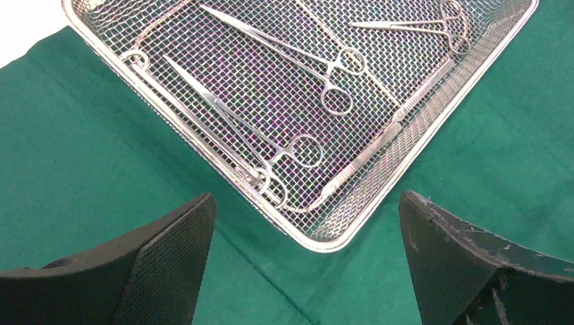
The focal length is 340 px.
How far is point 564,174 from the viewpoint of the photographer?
363mm

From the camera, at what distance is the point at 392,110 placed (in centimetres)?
33.0

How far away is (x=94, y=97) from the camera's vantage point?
0.275m

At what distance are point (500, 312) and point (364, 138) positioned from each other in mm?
256

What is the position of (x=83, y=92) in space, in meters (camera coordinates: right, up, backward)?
(-0.161, 0.055, -0.275)

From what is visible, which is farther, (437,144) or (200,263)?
(437,144)

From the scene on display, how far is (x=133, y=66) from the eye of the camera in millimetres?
220

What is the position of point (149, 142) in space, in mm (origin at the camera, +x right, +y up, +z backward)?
(-110, 16, -278)

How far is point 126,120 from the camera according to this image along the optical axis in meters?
0.277

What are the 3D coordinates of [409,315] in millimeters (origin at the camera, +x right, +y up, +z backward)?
(110, -137, -296)

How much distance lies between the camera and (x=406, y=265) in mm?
304

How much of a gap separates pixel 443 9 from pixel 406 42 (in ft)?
0.233

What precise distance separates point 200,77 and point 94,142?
0.097 meters

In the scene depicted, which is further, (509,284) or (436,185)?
(436,185)

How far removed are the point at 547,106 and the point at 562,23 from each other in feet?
0.424

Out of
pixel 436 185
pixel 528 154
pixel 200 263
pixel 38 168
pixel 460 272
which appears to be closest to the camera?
pixel 460 272

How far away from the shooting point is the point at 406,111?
1.080ft

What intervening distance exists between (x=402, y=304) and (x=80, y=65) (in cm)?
33.8

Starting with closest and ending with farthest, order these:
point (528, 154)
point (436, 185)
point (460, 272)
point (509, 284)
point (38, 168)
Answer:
1. point (509, 284)
2. point (460, 272)
3. point (38, 168)
4. point (436, 185)
5. point (528, 154)

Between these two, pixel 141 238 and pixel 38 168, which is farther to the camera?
pixel 38 168

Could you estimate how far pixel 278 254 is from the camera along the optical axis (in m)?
0.282

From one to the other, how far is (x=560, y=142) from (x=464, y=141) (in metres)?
0.135

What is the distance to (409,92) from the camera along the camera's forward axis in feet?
1.100
